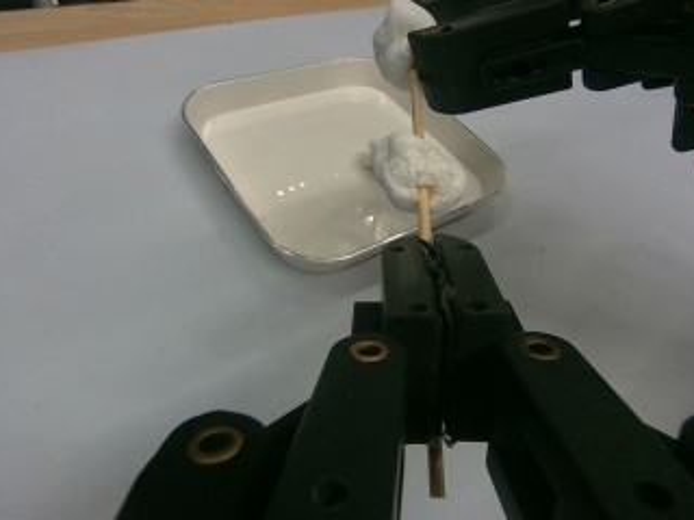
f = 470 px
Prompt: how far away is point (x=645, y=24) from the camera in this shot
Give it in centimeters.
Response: 9.7 centimeters

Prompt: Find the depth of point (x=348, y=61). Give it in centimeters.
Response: 32.5 centimeters

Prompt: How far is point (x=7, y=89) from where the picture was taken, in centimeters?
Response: 29.1 centimeters

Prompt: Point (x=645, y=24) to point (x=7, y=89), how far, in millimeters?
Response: 332 millimeters

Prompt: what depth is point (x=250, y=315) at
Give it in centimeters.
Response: 21.2 centimeters

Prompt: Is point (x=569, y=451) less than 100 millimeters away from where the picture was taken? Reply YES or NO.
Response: YES

